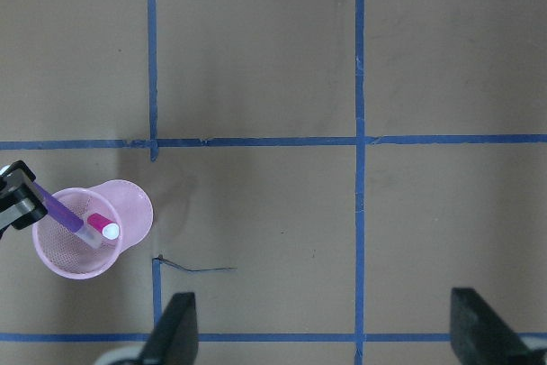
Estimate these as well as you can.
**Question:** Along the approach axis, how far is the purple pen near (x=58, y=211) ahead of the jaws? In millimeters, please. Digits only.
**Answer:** 228

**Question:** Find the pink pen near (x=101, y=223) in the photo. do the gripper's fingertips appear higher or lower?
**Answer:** lower

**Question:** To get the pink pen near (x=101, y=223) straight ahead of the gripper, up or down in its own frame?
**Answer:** down

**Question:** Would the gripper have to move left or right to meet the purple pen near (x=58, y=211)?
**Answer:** left

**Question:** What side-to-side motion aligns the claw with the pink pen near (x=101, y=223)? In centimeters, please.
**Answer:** left by 20.0

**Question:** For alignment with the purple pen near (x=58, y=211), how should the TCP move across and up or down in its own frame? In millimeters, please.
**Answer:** left by 228; down by 26

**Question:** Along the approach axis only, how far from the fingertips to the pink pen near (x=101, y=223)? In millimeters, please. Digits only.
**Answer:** 251

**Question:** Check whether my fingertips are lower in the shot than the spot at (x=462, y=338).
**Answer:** no

